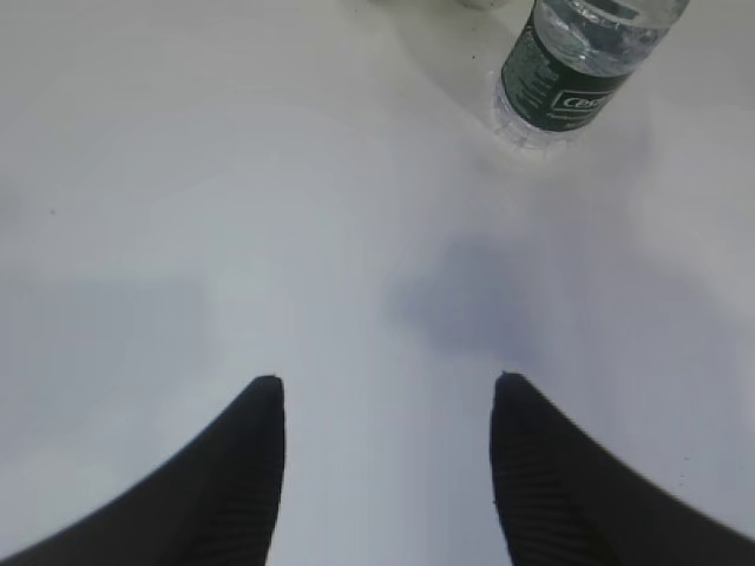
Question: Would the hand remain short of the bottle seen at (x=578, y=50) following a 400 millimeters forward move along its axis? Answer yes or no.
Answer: no

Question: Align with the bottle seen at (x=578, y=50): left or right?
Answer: That's right.

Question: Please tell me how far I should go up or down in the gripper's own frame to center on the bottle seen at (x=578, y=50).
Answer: Go 68 millimeters up.

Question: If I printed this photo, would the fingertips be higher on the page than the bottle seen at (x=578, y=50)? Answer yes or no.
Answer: No.

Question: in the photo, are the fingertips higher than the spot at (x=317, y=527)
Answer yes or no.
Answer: Yes.

